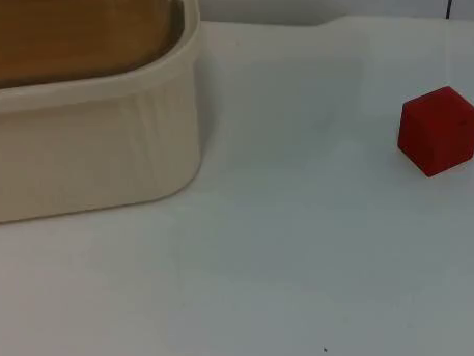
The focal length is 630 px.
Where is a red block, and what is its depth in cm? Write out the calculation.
Position in the image: (441, 130)
Endpoints: (424, 95), (455, 165)
Apparent span = sqrt((455 - 424)^2 + (165 - 95)^2) = 77 px
Real span: about 6.8 cm
Depth = focal length * real span / apparent span = 630 * 6.8 / 77 = 55.6 cm
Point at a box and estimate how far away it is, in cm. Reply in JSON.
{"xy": [90, 141], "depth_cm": 47.1}
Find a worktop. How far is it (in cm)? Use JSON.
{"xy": [400, 308], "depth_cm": 47.4}
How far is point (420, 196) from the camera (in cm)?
55.3
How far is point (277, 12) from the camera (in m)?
0.757
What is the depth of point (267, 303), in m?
0.477
